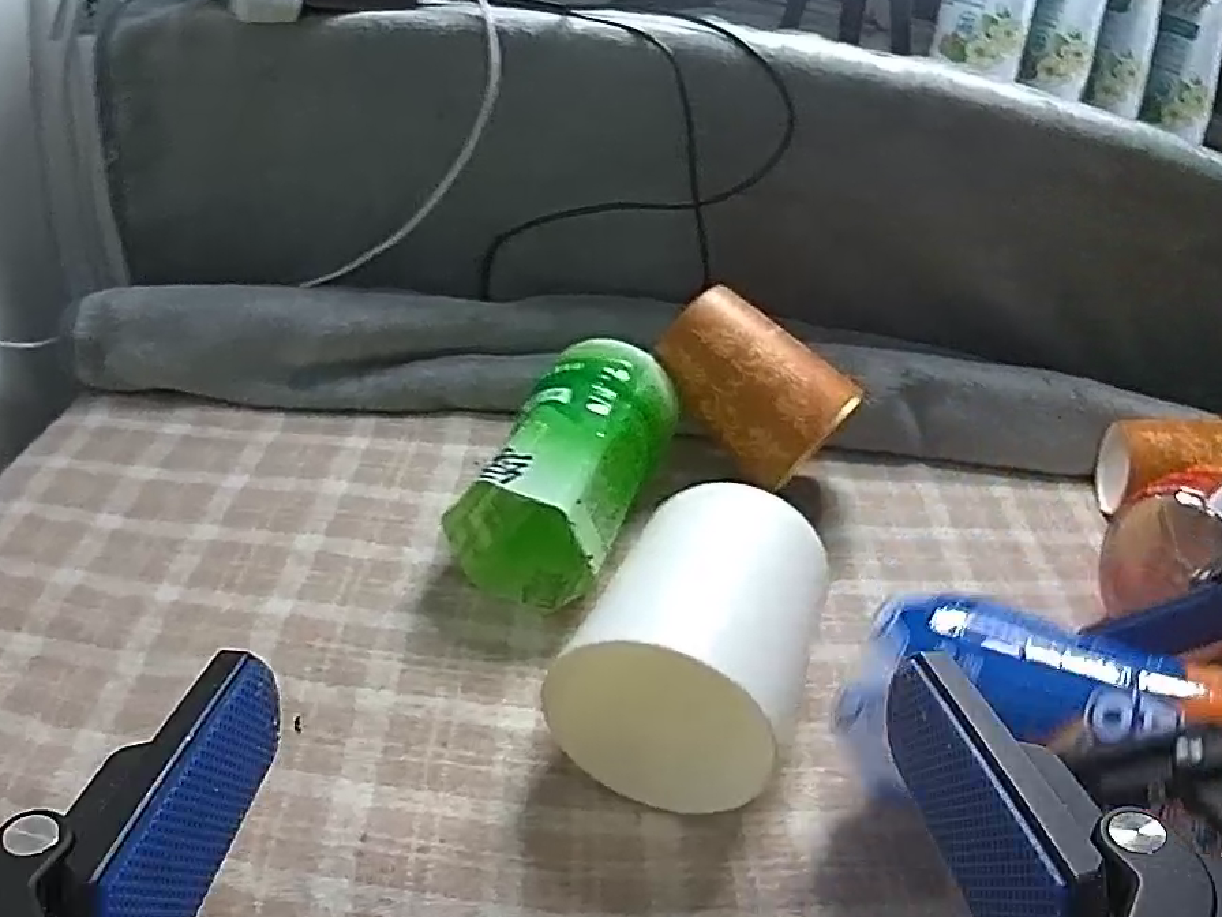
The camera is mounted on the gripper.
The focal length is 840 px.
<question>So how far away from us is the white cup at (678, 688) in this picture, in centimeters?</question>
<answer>It's 22.2 cm away.</answer>
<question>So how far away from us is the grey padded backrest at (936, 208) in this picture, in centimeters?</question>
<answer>It's 42.0 cm away.</answer>
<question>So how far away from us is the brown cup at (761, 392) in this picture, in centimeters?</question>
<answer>It's 35.9 cm away.</answer>
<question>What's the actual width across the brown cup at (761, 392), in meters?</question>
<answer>Something like 0.057 m.</answer>
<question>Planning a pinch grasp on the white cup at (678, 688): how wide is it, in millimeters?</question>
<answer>I'd put it at 67 mm.</answer>
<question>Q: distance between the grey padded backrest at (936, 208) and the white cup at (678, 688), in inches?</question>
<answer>About 12.7 in apart.</answer>
